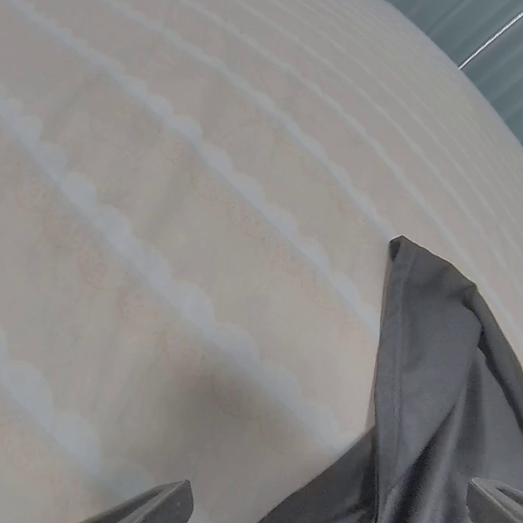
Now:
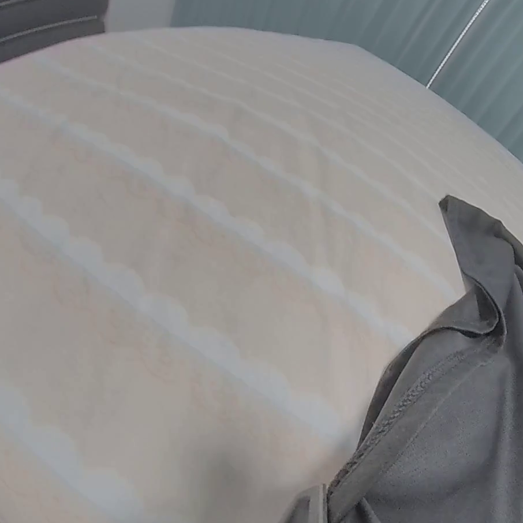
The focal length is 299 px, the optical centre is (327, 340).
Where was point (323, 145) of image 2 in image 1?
[210, 136]
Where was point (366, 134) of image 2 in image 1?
[314, 116]
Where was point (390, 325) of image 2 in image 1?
hidden
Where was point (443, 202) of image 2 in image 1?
[393, 246]
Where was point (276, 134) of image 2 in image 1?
[133, 118]
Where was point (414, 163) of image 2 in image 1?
[378, 168]
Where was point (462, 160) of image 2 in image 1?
[463, 167]
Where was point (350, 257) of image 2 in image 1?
[137, 385]
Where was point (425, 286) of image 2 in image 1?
[276, 427]
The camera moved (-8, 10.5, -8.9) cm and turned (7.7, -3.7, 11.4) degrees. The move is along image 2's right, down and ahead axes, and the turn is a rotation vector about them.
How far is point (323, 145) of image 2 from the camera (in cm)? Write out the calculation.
Same point in image 1: (210, 136)
Lens distortion: too large to triangulate
Depth ~ 26.7 cm
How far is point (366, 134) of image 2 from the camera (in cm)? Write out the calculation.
Same point in image 1: (314, 116)
Lens distortion: too large to triangulate
Depth ~ 33.2 cm
